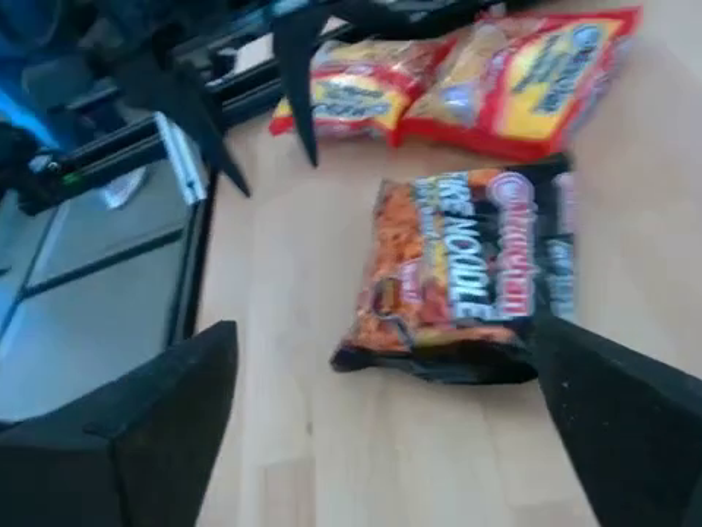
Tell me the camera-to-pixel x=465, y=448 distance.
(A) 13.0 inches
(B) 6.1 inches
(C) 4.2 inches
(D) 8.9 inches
(D) 8.9 inches
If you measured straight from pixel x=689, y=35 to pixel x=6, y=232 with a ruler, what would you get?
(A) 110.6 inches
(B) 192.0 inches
(A) 110.6 inches
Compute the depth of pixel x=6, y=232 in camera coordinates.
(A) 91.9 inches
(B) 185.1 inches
(A) 91.9 inches
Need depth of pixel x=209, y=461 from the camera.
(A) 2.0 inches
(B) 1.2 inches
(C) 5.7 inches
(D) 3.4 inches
(D) 3.4 inches
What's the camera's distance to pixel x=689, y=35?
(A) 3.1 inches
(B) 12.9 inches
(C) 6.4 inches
(B) 12.9 inches
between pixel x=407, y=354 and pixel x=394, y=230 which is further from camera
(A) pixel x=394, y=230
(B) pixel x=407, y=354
(A) pixel x=394, y=230
